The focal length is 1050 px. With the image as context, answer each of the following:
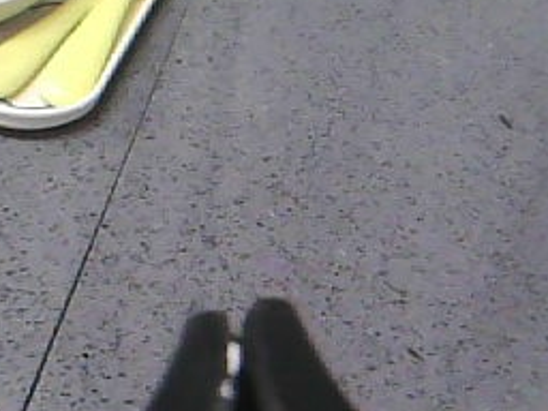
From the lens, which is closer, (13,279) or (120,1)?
(13,279)

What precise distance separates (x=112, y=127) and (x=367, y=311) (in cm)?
13.2

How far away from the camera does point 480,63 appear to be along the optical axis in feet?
1.815

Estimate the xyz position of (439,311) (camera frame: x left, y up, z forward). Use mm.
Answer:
(-62, -39, 402)

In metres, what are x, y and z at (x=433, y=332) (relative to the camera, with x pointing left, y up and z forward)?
(-0.058, -0.046, 0.393)

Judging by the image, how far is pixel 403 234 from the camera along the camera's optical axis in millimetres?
432

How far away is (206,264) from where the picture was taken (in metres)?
0.391

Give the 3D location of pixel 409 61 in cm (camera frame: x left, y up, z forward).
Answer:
(-7.0, 7.4, 53.7)

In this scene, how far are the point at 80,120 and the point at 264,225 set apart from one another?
91 millimetres

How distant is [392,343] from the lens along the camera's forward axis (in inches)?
15.12

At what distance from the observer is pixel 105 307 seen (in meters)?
0.363

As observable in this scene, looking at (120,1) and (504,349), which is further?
(120,1)

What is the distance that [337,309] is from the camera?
39.0 centimetres

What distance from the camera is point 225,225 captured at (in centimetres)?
41.0

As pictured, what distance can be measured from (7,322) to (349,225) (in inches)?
5.71

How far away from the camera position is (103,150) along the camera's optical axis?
0.426 metres

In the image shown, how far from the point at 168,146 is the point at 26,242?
84 millimetres

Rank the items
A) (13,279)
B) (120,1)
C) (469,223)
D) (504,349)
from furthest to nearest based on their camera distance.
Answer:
(120,1) > (469,223) > (504,349) > (13,279)

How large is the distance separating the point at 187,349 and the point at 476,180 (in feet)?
1.250

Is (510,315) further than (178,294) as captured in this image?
Yes

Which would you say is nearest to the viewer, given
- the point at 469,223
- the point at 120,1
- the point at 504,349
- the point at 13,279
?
the point at 13,279

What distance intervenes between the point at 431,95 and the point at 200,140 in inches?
5.19

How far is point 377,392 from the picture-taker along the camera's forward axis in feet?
1.199
